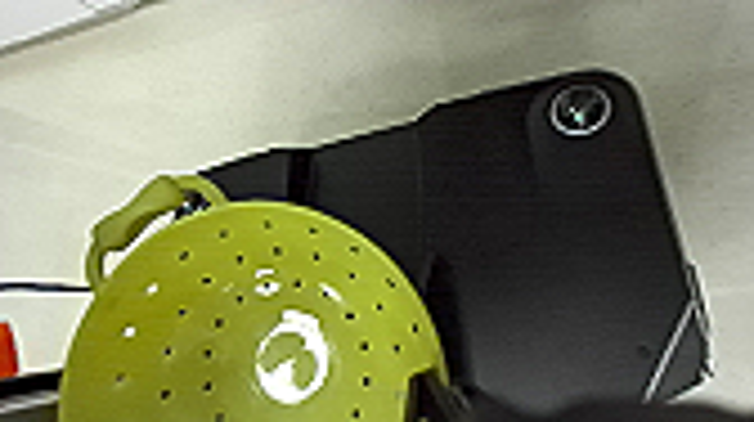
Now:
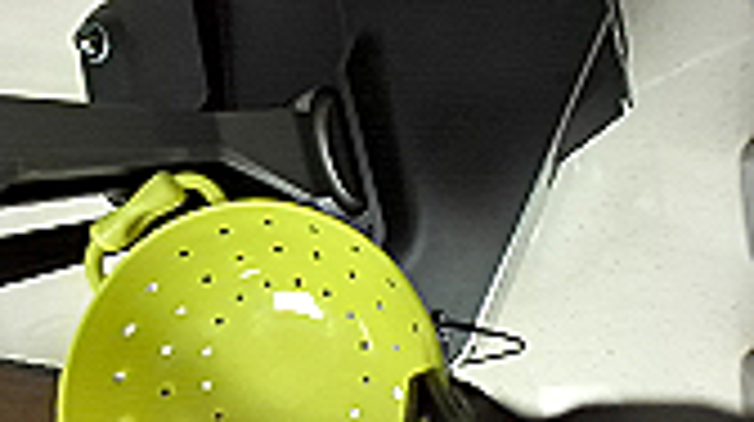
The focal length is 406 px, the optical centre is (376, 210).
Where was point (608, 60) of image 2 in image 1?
[693, 338]
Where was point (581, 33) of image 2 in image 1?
[665, 309]
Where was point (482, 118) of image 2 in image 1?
[557, 371]
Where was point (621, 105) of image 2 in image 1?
[701, 376]
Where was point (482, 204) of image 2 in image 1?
out of view
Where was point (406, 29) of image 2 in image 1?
[485, 263]
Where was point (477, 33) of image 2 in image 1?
[557, 283]
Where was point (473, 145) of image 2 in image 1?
[546, 398]
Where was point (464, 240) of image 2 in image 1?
out of view
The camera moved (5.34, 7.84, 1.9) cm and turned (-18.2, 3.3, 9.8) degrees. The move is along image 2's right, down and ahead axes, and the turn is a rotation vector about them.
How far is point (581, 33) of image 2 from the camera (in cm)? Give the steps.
Match in image 1: (665, 309)
Lens distortion: small
With the camera's turn undone = (665, 309) rotated by (18.2, -3.3, -9.8) degrees = (630, 131)
Parallax in y = 131 - 33 = 98 px
Pixels from centre = 131 - 210 = -79 px
Depth = (focal length * move down - pixels from centre * move ahead) / parallax = (406 * 7.84 - (-79) * 1.9) / 98 = (3183.04 - (-150.1)) / 98 = 3333.14 / 98 = 34.0 cm
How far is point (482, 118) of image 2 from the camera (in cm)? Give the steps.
Match in image 1: (557, 371)
Lens distortion: small
With the camera's turn undone = (557, 371) rotated by (18.2, -3.3, -9.8) degrees = (532, 205)
Parallax in y = 205 - 118 = 87 px
Pixels from centre = 205 - 210 = -5 px
Depth = (focal length * move down - pixels from centre * move ahead) / parallax = (406 * 7.84 - (-5) * 1.9) / 87 = (3183.04 - (-9.5)) / 87 = 3192.54 / 87 = 36.7 cm
